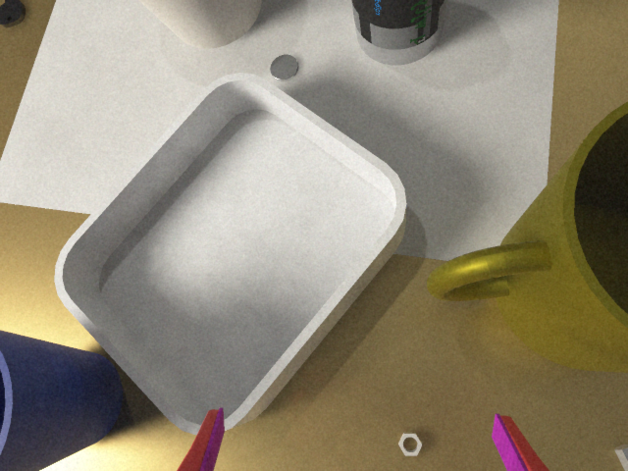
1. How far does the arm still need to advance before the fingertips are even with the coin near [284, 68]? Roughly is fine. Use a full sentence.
Projected onto the approach axis, the distance from the fingertips to the coin near [284, 68] comes to 21 cm.
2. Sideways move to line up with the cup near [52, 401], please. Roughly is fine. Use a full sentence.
The lateral shift required before the jaws line up with the cup near [52, 401] is 12 cm to the left.
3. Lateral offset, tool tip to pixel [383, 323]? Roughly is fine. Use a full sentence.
I need to move sideways to line up with pixel [383, 323], and the move is 2 cm to the right.
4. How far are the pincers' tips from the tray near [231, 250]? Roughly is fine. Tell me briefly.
The tray near [231, 250] lies roughly 16 cm from the fingertips.
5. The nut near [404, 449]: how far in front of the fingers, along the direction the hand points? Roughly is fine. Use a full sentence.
Along the gripper's pointing direction, the nut near [404, 449] lies ahead of the fingertips by 8 cm.
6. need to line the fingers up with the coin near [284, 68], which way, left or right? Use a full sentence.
To reach the coin near [284, 68], the hand has to go left.
